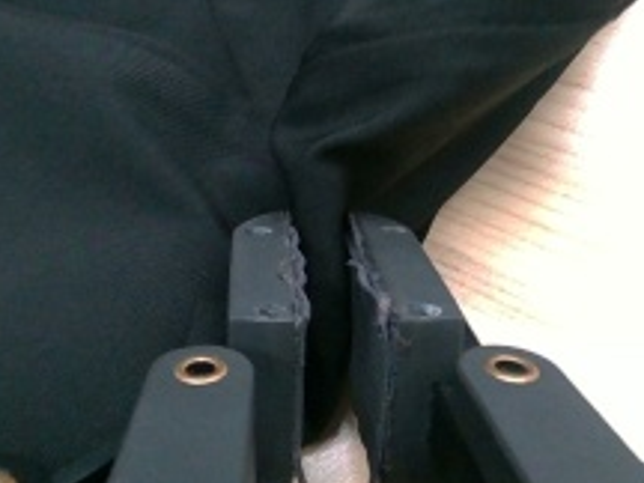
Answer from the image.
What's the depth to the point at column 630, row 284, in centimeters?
12
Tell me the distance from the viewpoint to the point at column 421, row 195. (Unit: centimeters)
11
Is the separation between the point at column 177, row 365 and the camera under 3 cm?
No
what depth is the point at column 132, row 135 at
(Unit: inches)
4
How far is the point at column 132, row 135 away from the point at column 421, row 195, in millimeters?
50
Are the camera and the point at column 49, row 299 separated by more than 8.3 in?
No
